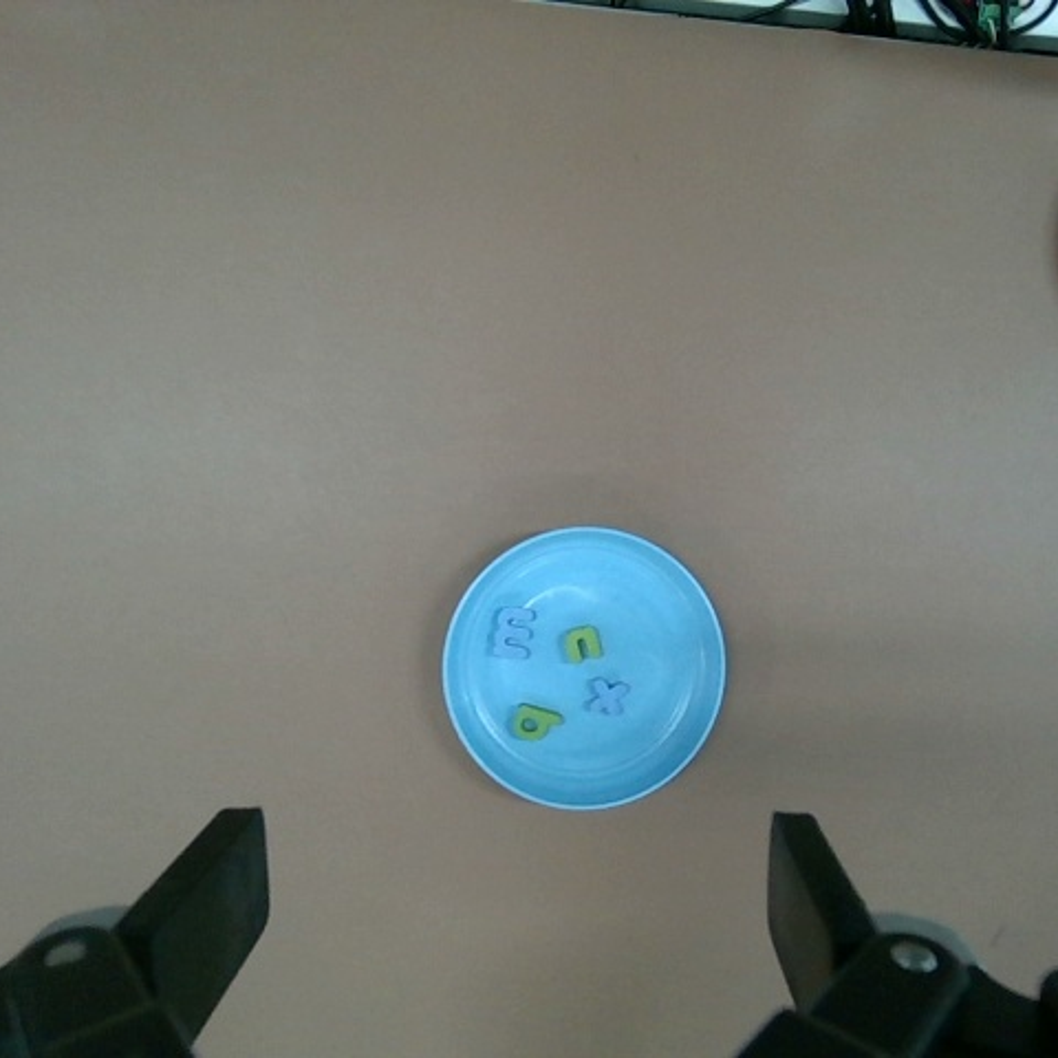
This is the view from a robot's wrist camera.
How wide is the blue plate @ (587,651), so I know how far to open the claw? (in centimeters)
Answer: 19.8cm
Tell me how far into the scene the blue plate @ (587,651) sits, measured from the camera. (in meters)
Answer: 0.616m
